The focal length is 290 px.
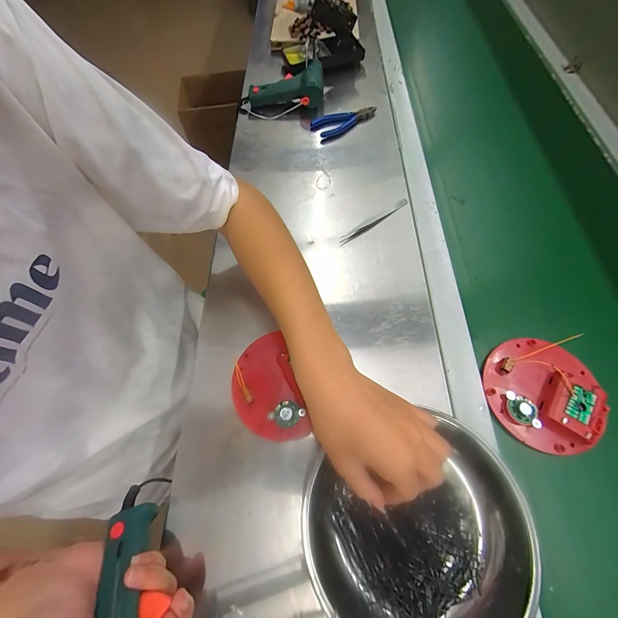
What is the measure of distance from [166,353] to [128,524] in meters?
0.201

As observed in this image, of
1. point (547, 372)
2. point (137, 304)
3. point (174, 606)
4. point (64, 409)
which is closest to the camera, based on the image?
point (174, 606)

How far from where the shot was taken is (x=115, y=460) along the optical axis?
36.1 centimetres

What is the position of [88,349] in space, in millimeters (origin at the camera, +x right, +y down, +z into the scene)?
(-228, 42, 300)

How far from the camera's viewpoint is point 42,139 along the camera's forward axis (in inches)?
7.46

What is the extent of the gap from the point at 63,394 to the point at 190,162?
0.245 metres

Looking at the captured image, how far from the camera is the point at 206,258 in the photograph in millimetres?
964

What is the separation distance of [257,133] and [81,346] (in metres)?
0.473

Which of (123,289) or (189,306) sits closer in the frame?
(123,289)

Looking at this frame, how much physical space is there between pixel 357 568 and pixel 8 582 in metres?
0.283

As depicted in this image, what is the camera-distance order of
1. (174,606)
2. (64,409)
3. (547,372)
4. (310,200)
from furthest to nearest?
(310,200)
(547,372)
(64,409)
(174,606)

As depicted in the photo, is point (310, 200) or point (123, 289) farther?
point (310, 200)

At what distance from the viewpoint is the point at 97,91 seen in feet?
0.670

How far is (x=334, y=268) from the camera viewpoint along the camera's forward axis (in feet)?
1.324

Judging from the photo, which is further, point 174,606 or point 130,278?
point 130,278

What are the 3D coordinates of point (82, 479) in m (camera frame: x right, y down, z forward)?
(-0.272, 0.205, 0.346)

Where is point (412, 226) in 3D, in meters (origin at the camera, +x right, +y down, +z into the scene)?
(0.154, -0.122, 0.429)

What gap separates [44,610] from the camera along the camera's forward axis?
205 millimetres

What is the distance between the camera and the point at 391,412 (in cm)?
23.6

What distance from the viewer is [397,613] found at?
0.791ft

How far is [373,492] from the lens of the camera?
0.819 ft

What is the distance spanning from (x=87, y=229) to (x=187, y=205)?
0.313ft
